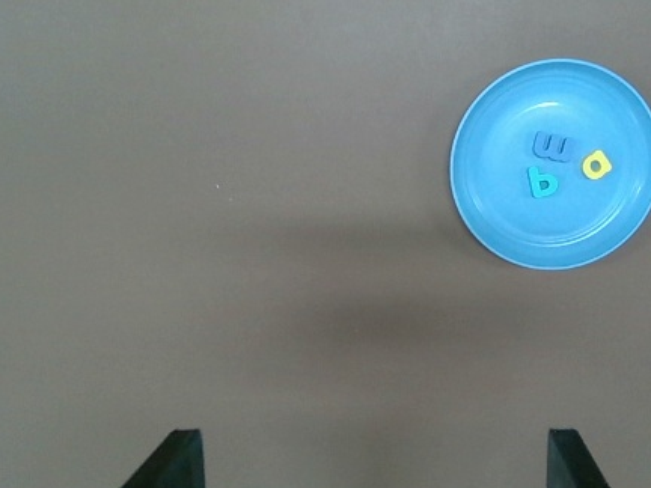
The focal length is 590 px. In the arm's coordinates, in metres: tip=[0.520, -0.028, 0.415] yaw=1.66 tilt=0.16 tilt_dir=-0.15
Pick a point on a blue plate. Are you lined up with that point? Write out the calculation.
Blue plate: pixel (558, 154)
Going straight down, the gripper lands at: (420, 181)
Offset right in the picture: about 0.132 m
Offset up in the picture: about 0.025 m
Picture right, in the arm's axes = (cos(yaw), sin(yaw)) = (cos(1.66), sin(1.66)) = (-0.089, 0.996)
Picture up, in the arm's axes = (-sin(yaw), cos(yaw)) = (-0.996, -0.089)
Move = offset right * picture right + offset up * picture up = 0.132 * (-0.089, 0.996) + 0.025 * (-0.996, -0.089) = (-0.037, 0.129) m
Goal = tip + move = (0.520, -0.028) + (-0.037, 0.129) = (0.483, 0.101) m
Distance to move = sqrt((-0.037)^2 + 0.129^2) = 0.134 m
Lined up (within 0.02 m)? 0.134 >= 0.02, so no
